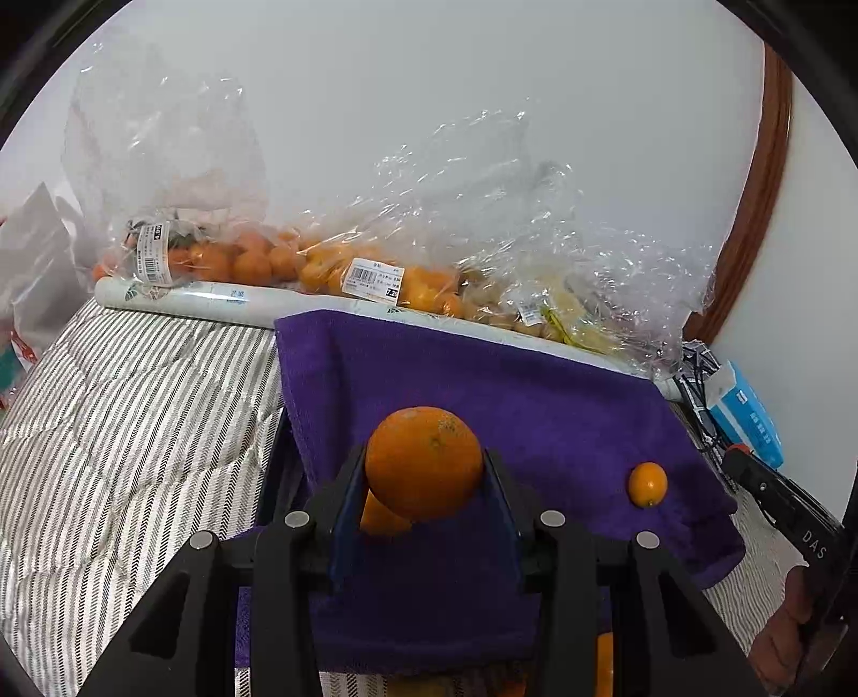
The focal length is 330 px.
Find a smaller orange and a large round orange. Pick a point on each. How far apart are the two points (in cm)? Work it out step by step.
Smaller orange: pixel (382, 519), depth ≈ 13.5 cm
Large round orange: pixel (423, 462), depth ≈ 10.3 cm
Offset in the image plane ≈ 4.1 cm
Depth offset = 13.5 - 10.3 = 3.2 cm
Distance = √(offset in the image plane² + depth offset²) = √(4.1² + 3.2²) = 5.2 cm
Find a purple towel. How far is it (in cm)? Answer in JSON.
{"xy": [514, 397], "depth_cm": 25.4}
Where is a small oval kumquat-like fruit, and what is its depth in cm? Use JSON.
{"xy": [648, 484], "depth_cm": 18.7}
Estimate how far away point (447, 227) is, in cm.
31.5
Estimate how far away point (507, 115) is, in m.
0.231
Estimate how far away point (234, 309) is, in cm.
22.7
